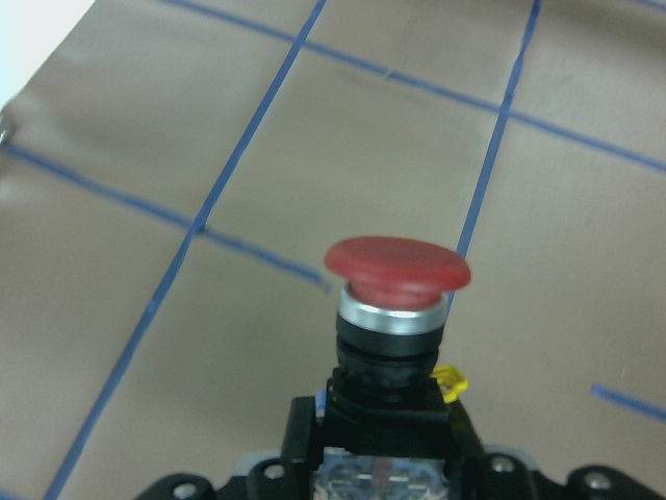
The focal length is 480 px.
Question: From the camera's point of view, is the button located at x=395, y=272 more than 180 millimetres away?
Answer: No.

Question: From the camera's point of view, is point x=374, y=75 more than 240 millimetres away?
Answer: Yes.

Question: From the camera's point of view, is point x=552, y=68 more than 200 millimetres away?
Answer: Yes.

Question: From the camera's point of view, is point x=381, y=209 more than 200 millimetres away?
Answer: Yes.

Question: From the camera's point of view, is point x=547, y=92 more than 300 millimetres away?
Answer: Yes.

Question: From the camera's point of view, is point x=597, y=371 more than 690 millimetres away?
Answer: No.

